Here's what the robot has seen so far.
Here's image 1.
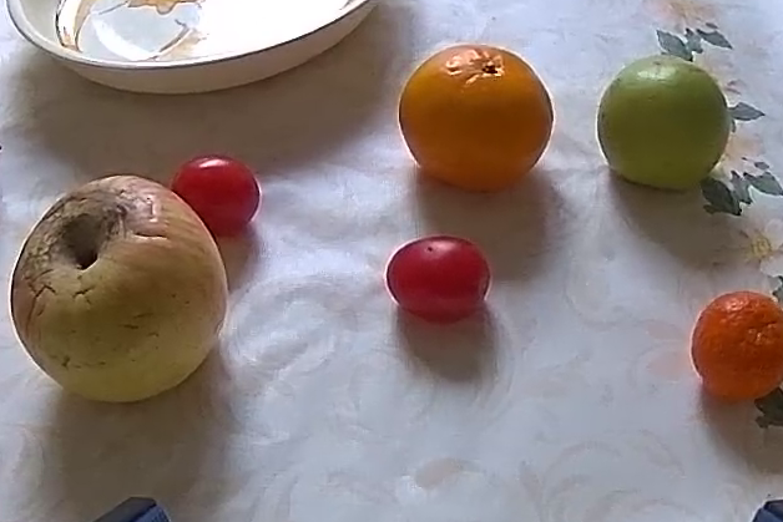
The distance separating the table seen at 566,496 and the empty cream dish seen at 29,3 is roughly 33.0 cm.
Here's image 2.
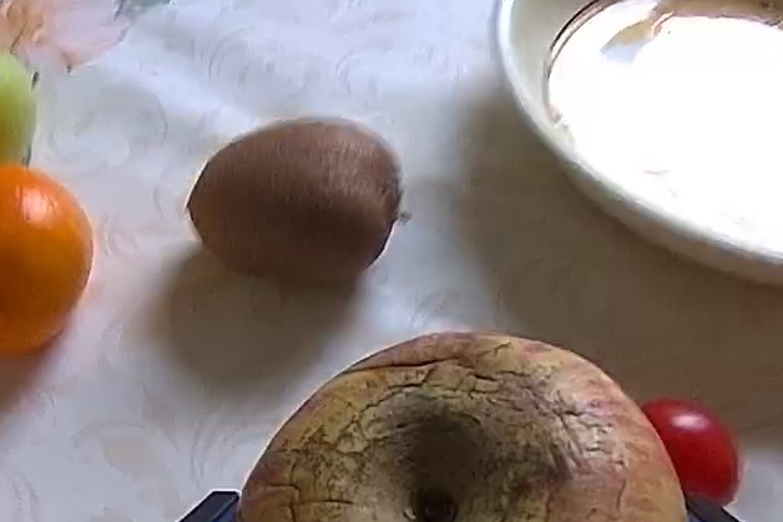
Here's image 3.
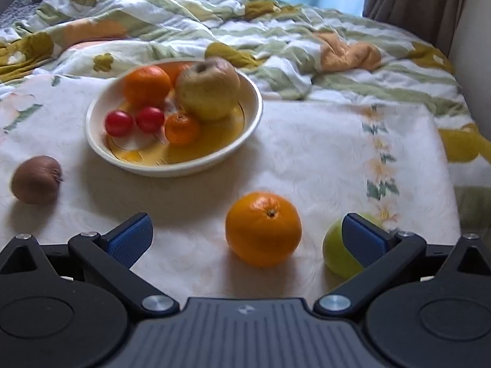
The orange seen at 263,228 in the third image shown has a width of 5.6 cm.
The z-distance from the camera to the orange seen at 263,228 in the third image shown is 20.2 cm.
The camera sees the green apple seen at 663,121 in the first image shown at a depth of 33.8 cm.
